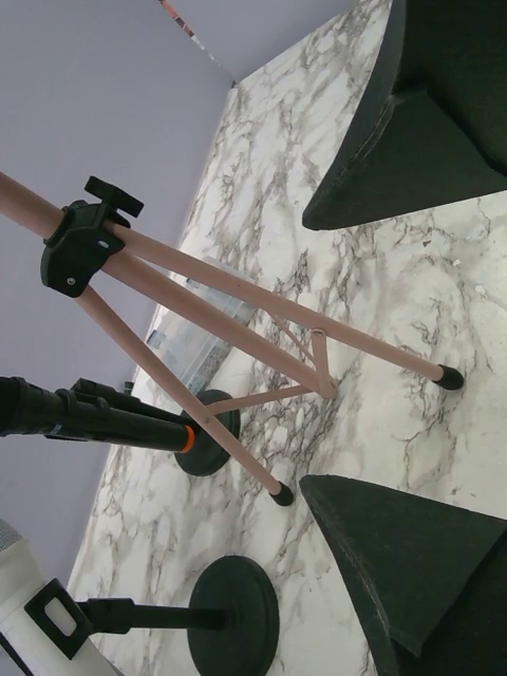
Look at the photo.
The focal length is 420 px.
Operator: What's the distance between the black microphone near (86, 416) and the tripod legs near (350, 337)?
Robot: It comes to 25.3 centimetres.
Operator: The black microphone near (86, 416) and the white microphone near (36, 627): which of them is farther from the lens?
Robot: Farther: the black microphone
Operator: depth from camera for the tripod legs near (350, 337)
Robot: The tripod legs near (350, 337) sits about 30.7 centimetres away.
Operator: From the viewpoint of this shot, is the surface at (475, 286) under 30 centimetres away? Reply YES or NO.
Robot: NO
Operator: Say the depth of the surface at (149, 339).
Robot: It's 65.3 centimetres away.
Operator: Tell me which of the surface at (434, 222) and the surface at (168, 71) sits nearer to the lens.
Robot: The surface at (434, 222).
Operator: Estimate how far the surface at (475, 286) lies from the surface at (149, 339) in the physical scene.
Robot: Roughly 46.3 centimetres in a straight line.
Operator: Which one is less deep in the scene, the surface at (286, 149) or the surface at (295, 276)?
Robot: The surface at (295, 276).
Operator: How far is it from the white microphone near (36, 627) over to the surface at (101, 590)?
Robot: It comes to 33.7 centimetres.
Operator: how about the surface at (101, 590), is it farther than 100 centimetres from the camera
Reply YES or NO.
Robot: NO
